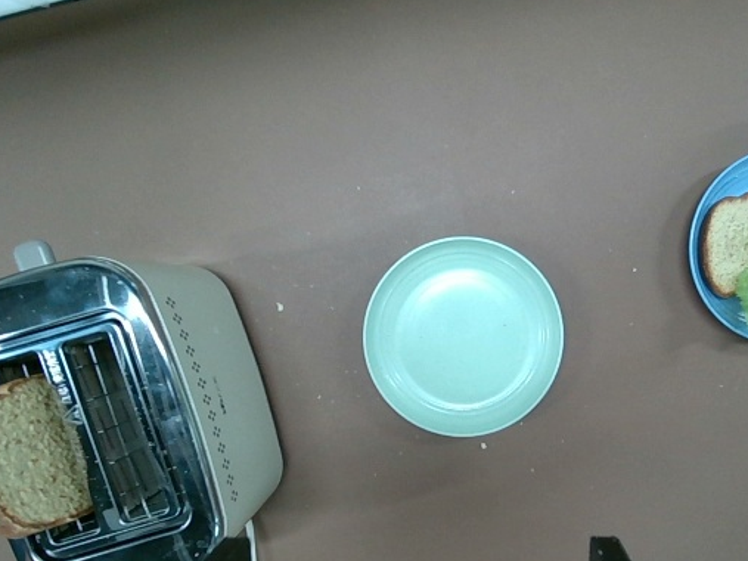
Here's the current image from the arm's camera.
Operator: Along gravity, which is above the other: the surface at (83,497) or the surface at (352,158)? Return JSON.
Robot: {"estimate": "surface at (83,497)"}
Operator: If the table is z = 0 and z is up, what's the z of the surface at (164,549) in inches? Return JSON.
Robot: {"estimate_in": 7.1}
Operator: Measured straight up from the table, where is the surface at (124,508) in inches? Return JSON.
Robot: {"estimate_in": 7.0}
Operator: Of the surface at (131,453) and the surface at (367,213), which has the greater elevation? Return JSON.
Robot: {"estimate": "surface at (131,453)"}
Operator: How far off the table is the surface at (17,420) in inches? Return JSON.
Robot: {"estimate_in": 7.8}
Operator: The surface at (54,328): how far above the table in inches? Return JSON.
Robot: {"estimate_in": 7.3}
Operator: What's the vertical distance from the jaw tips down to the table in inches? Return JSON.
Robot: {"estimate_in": 17.0}
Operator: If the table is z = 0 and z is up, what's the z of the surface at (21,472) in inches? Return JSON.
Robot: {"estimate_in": 8.1}
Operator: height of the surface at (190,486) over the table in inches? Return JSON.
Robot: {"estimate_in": 7.1}
